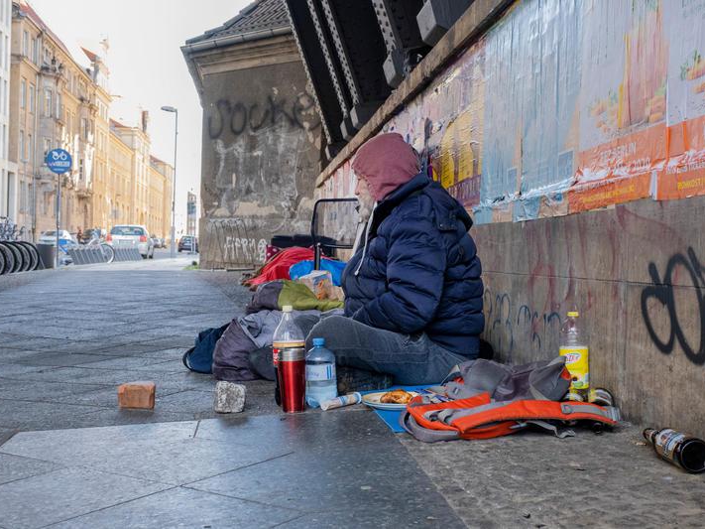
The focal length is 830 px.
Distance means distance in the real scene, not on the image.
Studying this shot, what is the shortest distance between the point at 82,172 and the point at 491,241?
7246 centimetres

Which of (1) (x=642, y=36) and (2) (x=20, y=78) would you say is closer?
(1) (x=642, y=36)

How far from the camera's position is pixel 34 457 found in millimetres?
2973

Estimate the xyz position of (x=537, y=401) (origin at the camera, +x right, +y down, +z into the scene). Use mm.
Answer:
(734, 542, 3287)

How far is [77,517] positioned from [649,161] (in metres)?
2.38

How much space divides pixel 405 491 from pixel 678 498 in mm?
785

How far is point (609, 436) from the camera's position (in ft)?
10.3

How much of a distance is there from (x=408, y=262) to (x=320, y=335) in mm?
559

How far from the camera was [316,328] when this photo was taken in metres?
4.00

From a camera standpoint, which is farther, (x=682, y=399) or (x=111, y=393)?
(x=111, y=393)

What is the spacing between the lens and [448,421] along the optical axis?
319 centimetres

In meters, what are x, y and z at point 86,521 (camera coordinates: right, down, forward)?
(-0.72, 0.70, 2.25)

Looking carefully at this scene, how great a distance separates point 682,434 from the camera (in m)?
2.74

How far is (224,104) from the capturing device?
20.4m

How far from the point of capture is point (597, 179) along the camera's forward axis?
3617 mm

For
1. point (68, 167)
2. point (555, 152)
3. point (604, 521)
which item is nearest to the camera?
point (604, 521)

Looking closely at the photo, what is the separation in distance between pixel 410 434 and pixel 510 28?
2622 mm

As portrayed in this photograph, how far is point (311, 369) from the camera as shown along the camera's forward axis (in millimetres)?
3897

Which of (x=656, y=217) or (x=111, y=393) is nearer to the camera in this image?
(x=656, y=217)

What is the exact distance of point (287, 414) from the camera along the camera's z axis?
3.74 m

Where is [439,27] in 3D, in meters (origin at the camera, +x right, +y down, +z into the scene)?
(0.66, -1.80, 6.29)

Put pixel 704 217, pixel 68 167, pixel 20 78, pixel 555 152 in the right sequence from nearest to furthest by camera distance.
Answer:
pixel 704 217, pixel 555 152, pixel 68 167, pixel 20 78

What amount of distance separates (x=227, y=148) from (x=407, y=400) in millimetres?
17109
